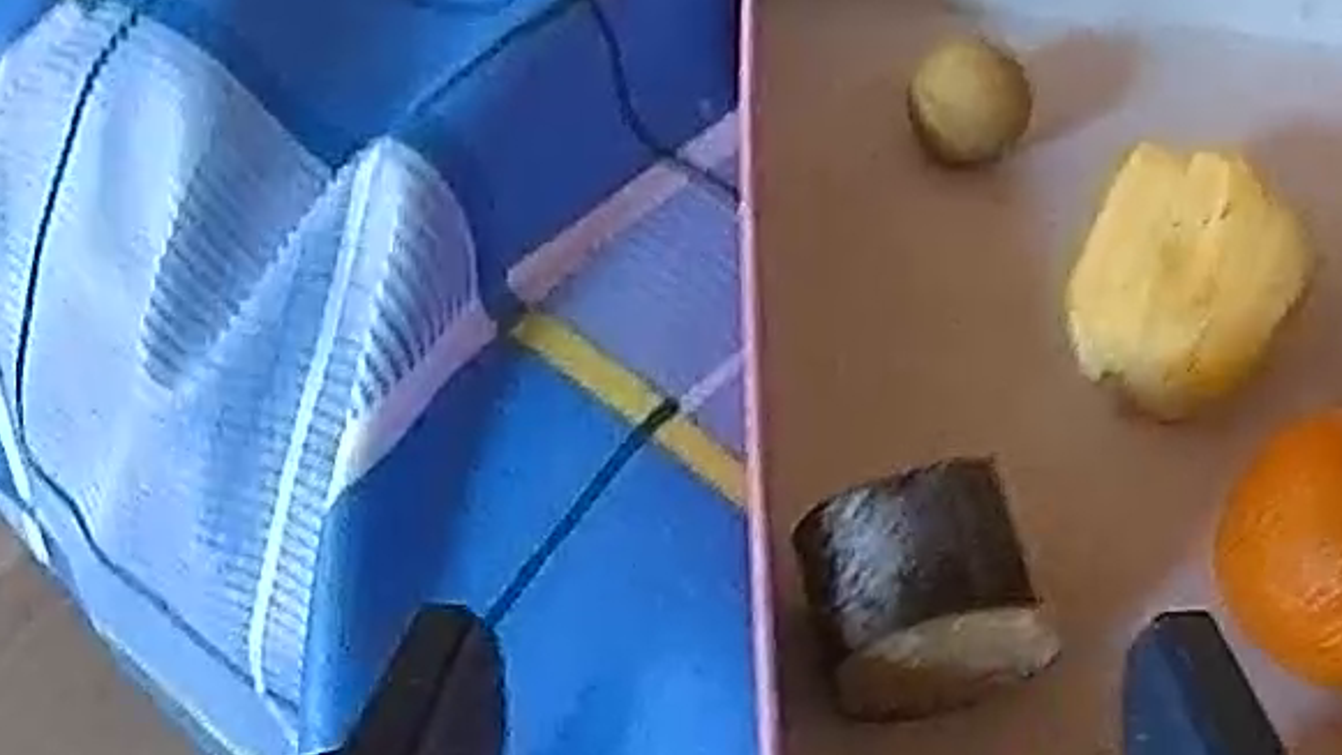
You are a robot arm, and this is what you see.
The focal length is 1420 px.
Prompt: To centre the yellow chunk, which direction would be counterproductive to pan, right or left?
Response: left

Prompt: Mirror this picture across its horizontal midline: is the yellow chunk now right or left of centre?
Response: right

